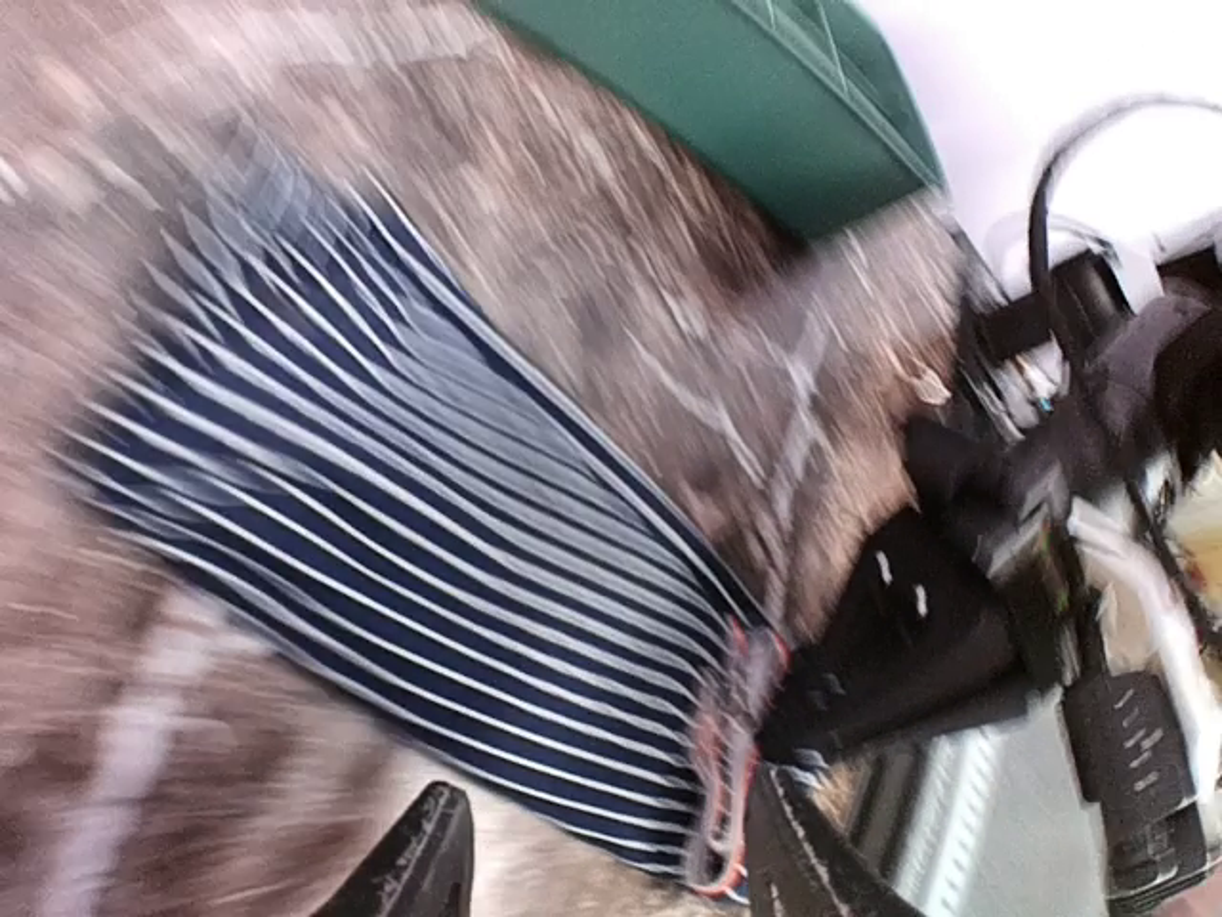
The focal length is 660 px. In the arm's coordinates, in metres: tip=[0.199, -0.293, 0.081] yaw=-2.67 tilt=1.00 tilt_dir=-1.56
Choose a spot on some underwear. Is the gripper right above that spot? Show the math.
Underwear: pixel (421, 535)
Going straight down, the gripper lands at: (451, 784)
Gap right in the picture ≈ -0.012 m
Gap up in the picture ≈ 0.061 m
Picture right, in the arm's axes = (cos(yaw), sin(yaw)) = (cos(-2.67), sin(-2.67)) = (-0.891, -0.454)
Picture up, in the arm's axes = (-sin(yaw), cos(yaw)) = (0.454, -0.891)
Move = gap right × picture right + gap up × picture up = -0.012 × (-0.891, -0.454) + 0.061 × (0.454, -0.891) = (0.038, -0.049) m
Goal = tip + move = (0.199, -0.293) + (0.038, -0.049) = (0.237, -0.342) m
Length of the move = √(0.038² + (-0.049)²) = 0.062 m
Lined up (within 0.02 m)? 0.062 ≥ 0.02, so no
